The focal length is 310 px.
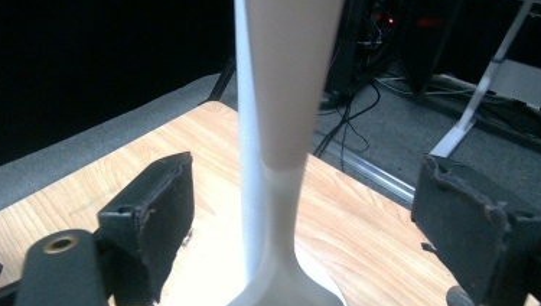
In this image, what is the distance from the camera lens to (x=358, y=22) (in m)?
1.41

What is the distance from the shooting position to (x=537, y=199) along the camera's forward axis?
1.22 metres

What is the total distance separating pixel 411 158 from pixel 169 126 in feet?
3.78

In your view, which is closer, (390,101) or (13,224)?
(13,224)

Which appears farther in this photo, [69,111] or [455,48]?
[455,48]

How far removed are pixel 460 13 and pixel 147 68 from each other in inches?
60.68

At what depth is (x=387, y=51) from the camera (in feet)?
6.08

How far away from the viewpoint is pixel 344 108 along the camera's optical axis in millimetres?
1683

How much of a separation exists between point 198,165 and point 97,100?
41.69 inches

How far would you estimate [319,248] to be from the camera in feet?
1.35

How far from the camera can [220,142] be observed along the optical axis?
57.0cm

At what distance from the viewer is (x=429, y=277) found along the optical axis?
38.3 centimetres

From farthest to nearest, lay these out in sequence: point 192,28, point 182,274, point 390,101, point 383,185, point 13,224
point 390,101 > point 192,28 > point 383,185 > point 13,224 > point 182,274

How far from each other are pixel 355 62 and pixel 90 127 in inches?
52.06

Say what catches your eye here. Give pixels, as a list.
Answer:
- spatula (284, 165)

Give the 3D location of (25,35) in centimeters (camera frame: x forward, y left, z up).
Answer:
(106.3, 82.8, 39.7)

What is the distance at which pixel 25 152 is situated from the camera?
1.24 metres

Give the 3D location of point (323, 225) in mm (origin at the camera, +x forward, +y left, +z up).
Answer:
(439, -75, -103)
